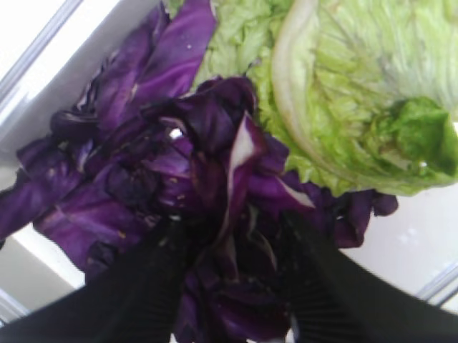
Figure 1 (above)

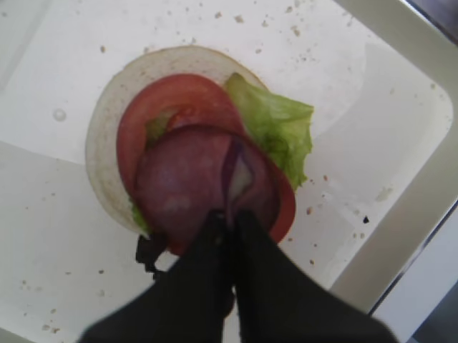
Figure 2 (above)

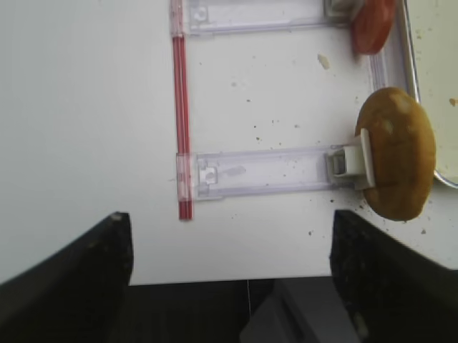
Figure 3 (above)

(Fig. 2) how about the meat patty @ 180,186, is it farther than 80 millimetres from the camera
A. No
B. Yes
B
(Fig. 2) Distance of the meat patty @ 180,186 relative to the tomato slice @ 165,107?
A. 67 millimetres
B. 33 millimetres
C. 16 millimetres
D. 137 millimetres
B
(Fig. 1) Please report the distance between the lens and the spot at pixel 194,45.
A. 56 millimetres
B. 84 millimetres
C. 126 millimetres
C
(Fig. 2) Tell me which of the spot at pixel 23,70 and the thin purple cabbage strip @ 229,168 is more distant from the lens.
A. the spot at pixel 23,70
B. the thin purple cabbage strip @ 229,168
A
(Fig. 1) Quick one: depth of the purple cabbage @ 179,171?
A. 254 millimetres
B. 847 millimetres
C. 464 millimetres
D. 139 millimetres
D
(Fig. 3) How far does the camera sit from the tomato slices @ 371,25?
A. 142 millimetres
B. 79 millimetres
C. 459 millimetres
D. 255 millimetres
D
